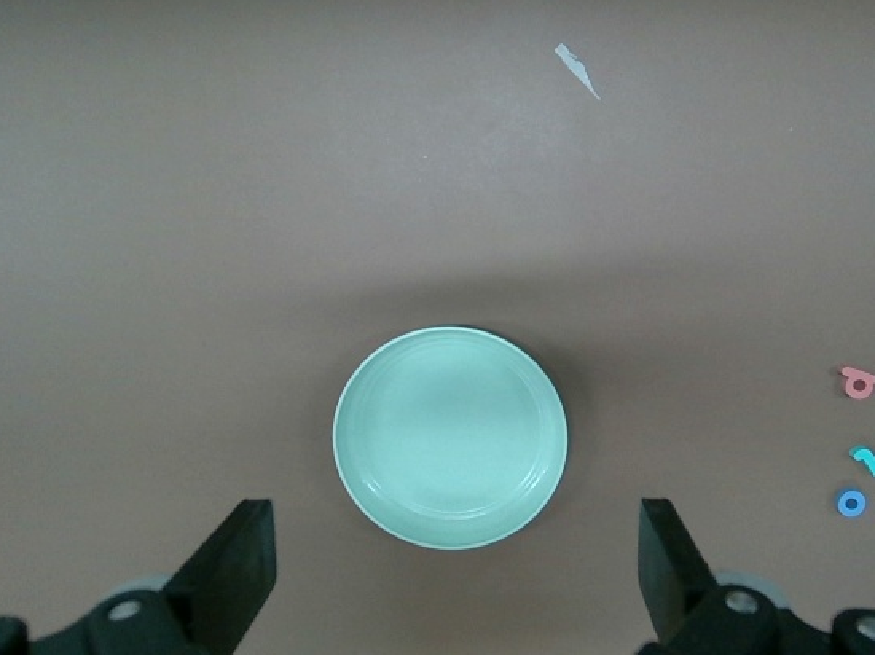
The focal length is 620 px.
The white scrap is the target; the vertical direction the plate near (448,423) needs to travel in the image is up.
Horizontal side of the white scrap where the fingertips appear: left
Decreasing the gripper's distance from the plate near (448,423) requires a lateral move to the left.
